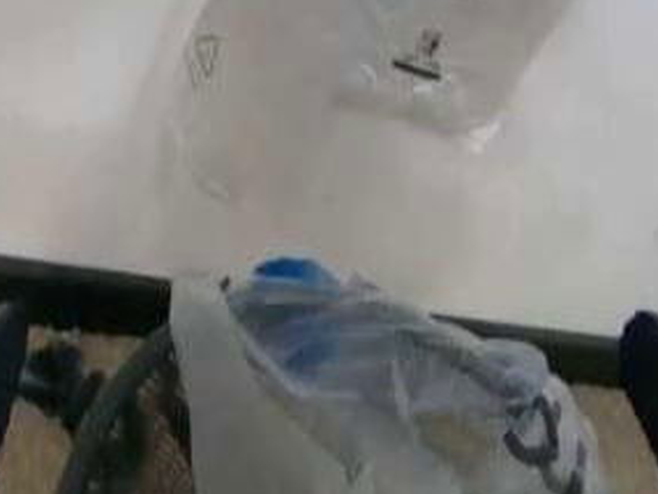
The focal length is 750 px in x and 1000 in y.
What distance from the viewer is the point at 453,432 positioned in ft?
1.053

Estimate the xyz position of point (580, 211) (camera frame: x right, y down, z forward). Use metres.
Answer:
(0.203, -0.020, 0.632)

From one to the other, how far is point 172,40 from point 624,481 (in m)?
0.534

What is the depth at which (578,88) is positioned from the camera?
558 millimetres

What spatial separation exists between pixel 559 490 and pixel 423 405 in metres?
0.060

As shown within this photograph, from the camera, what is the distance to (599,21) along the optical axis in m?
0.528

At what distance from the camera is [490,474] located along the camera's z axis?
31.4 cm

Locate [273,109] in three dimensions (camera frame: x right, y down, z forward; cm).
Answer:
(-3.1, -5.7, 42.6)

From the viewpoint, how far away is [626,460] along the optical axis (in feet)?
2.438

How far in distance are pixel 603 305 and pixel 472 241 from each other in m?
0.167

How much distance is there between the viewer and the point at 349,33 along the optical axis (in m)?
0.401

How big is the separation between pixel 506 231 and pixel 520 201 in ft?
0.085

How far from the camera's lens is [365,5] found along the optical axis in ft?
1.292

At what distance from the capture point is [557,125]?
57.3 cm

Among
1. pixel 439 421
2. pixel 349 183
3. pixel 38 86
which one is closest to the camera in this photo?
pixel 439 421

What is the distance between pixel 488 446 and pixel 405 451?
0.037 m

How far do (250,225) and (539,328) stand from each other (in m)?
0.302

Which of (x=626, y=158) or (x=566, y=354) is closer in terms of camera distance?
(x=626, y=158)

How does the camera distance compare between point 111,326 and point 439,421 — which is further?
point 111,326

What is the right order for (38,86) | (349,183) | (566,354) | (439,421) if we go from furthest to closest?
(566,354)
(349,183)
(38,86)
(439,421)

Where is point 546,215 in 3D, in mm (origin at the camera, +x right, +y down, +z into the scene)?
(174, -17, 626)

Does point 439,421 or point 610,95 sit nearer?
point 439,421

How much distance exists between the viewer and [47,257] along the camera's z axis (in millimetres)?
542
